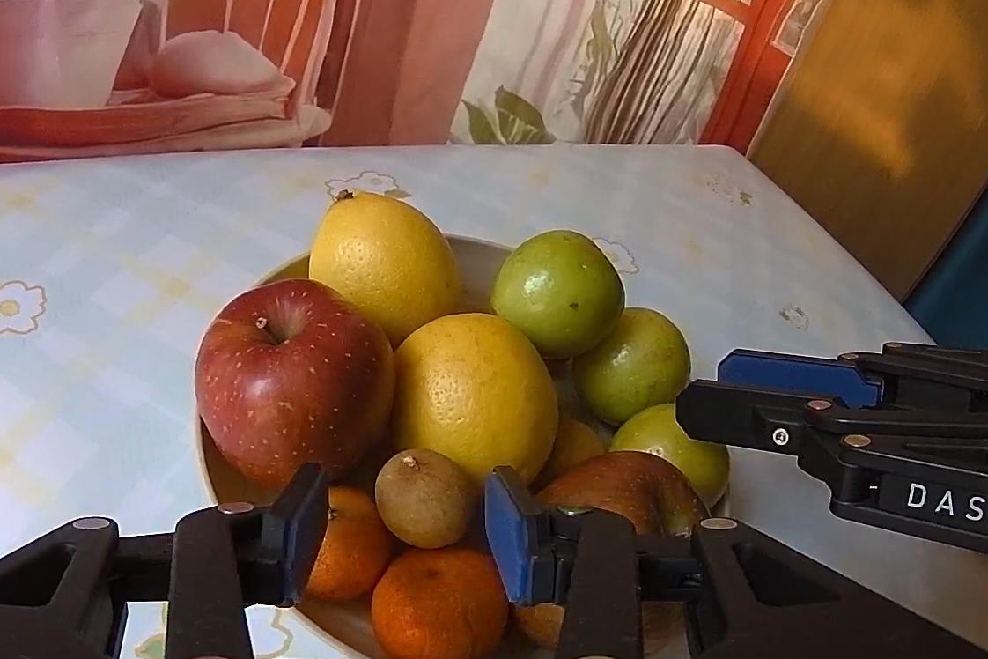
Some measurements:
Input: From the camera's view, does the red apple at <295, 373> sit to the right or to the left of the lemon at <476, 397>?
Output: Left.
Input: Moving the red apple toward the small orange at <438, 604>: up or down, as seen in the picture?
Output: Down.
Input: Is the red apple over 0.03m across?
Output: Yes.
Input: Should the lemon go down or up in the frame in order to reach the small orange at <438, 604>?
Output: Down.
